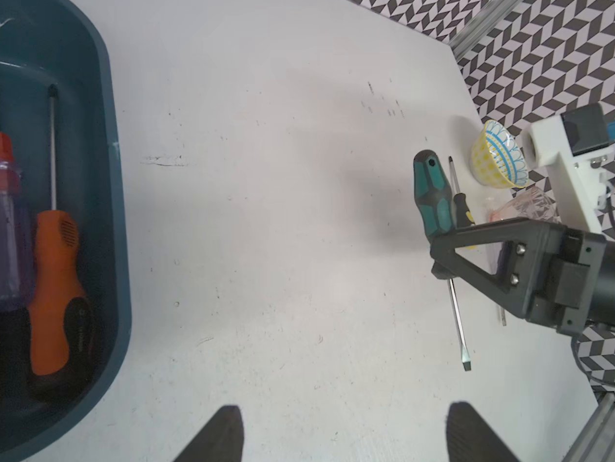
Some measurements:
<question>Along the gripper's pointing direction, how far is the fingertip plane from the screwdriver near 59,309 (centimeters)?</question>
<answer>7.8</answer>
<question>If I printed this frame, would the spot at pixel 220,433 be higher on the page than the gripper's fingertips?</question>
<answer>no</answer>
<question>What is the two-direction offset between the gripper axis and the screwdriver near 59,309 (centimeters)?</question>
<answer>left: 14.7; down: 3.3</answer>
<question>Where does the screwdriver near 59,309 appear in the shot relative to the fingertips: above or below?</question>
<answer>above</answer>
